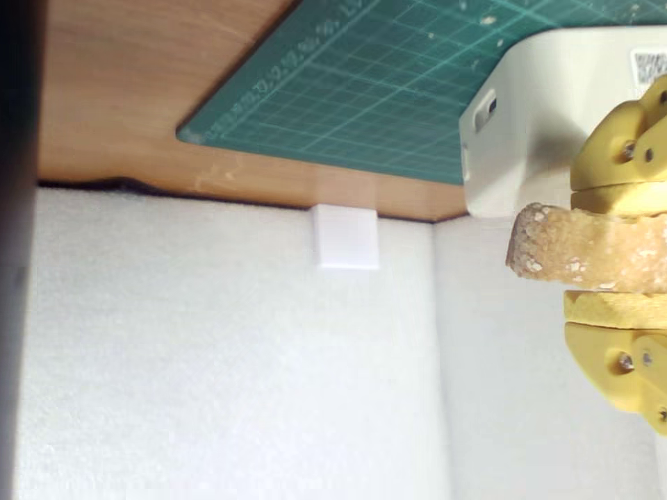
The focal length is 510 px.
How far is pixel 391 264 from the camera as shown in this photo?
0.583 metres

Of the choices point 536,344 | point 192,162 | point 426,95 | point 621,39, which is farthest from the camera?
point 536,344

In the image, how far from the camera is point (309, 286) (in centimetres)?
51.7

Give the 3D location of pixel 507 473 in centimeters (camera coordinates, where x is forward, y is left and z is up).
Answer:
(52.7, -17.2, -22.2)

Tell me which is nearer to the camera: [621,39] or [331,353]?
[621,39]

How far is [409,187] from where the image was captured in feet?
1.598

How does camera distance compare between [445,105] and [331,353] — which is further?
[331,353]

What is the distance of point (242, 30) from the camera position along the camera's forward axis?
0.222 meters

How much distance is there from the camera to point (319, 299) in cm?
52.1

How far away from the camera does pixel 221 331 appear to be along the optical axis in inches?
17.99

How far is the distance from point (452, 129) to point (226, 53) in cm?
16.4

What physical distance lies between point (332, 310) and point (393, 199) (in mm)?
129

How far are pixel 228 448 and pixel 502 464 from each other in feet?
0.914

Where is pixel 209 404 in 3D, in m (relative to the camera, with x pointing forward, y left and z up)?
(0.440, 0.108, -0.135)

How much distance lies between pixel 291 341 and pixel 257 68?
302 mm

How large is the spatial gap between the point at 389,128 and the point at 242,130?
94 millimetres

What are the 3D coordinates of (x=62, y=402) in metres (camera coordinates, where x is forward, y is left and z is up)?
(0.377, 0.207, -0.117)

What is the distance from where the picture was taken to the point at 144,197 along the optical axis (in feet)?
1.440

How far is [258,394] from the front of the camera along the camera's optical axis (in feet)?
1.532

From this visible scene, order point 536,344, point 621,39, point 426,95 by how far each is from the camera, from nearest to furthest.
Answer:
point 621,39, point 426,95, point 536,344

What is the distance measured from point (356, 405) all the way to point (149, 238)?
264 millimetres

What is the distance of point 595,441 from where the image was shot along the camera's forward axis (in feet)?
1.526

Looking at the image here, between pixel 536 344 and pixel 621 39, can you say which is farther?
pixel 536 344
